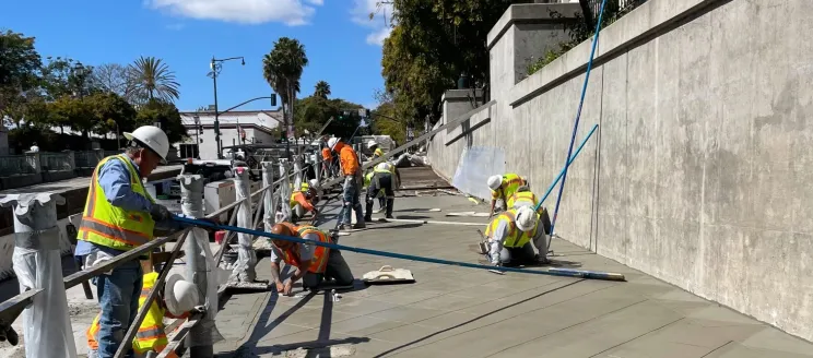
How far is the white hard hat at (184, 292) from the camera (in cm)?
379.7
